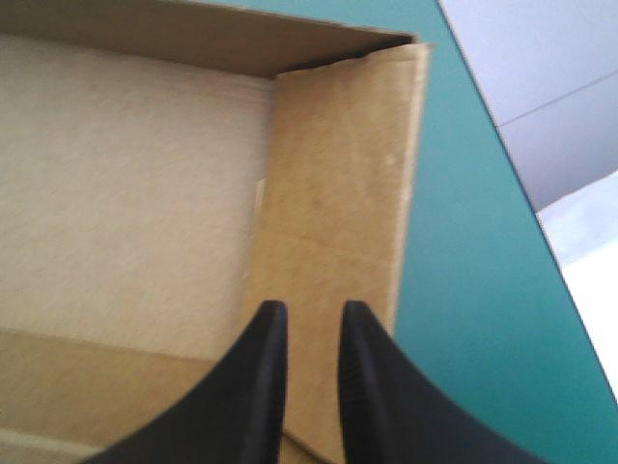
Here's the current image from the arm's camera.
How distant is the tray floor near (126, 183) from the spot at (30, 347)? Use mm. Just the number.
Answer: 110
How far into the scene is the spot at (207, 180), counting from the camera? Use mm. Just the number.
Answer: 291
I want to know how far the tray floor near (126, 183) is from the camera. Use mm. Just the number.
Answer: 291
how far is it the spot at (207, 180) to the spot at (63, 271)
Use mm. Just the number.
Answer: 103
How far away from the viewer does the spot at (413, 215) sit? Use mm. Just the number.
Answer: 300
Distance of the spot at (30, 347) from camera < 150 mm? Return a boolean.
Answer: False
